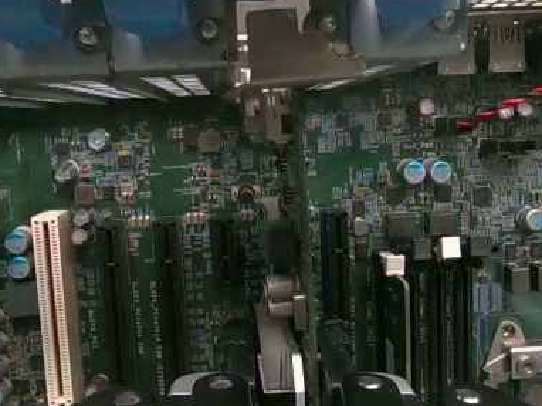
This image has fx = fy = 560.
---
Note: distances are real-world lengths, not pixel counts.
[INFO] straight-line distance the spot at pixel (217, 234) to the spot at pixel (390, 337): 3 in
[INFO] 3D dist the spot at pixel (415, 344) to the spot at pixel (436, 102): 4 in
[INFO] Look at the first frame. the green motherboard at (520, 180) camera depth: 8 in
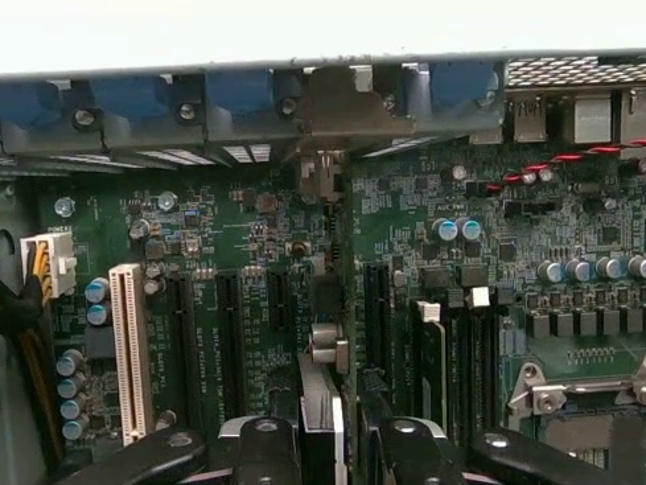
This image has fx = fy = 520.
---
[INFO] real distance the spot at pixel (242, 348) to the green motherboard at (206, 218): 2 in
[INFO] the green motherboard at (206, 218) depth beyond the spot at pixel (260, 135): 4 in
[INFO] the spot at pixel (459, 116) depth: 4 in
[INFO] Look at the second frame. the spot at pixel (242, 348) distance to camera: 9 in
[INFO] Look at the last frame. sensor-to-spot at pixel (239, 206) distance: 8 in
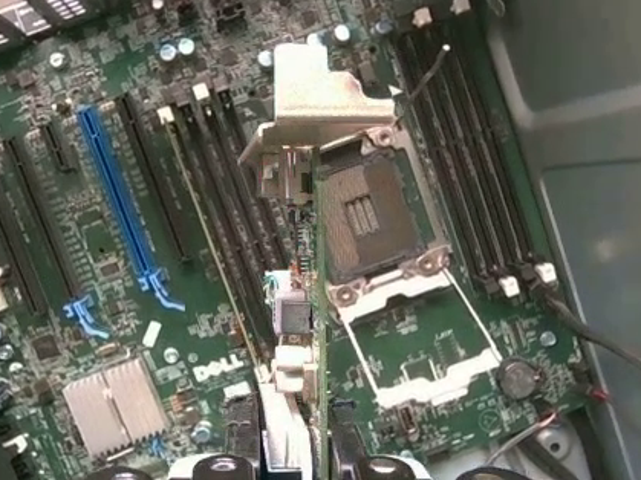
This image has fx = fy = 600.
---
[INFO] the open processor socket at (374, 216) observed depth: 13 in
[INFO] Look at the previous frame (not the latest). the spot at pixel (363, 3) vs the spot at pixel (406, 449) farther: the spot at pixel (406, 449)
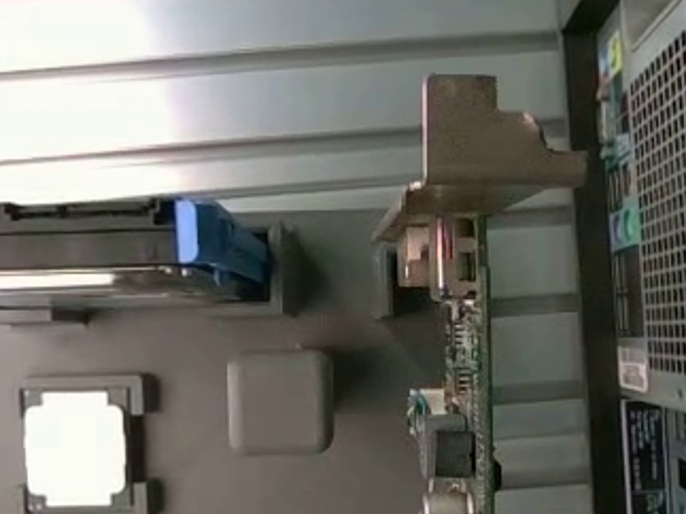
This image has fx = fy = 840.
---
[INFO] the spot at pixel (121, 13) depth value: 16 in
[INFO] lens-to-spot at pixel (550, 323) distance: 15 in
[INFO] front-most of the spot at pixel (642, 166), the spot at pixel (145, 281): the spot at pixel (145, 281)
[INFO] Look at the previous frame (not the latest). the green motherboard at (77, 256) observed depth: 12 in
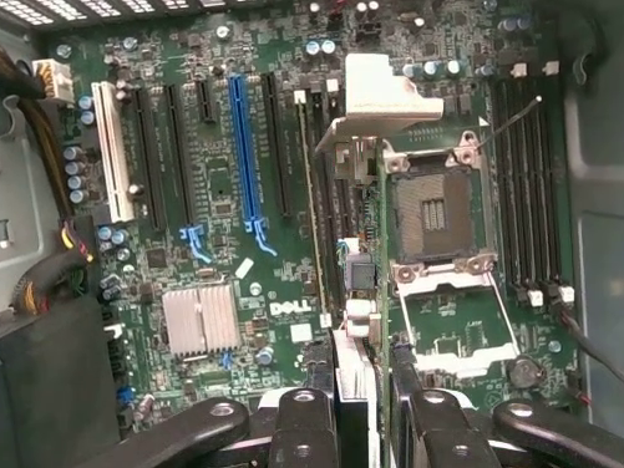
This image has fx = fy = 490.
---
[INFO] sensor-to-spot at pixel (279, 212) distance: 12 in
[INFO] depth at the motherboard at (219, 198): 13 in
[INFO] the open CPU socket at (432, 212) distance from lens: 12 in
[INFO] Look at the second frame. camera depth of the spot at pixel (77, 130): 4 in
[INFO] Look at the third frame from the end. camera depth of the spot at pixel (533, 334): 13 in
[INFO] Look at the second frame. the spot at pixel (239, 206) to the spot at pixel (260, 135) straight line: 4 in
